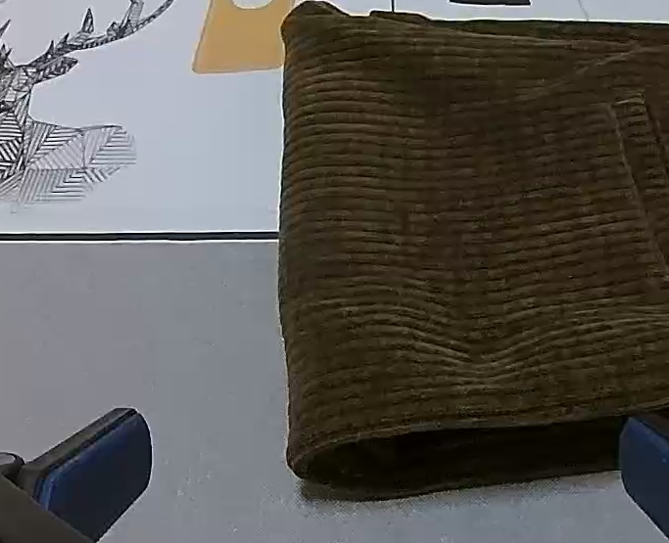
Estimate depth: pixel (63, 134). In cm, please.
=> about 44.8cm
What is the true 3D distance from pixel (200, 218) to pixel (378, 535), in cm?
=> about 20.0cm
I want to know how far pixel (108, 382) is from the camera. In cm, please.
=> about 34.3cm
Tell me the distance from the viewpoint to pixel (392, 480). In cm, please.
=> about 29.9cm
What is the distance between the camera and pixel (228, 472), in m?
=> about 0.312m
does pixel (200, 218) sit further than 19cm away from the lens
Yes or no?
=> yes
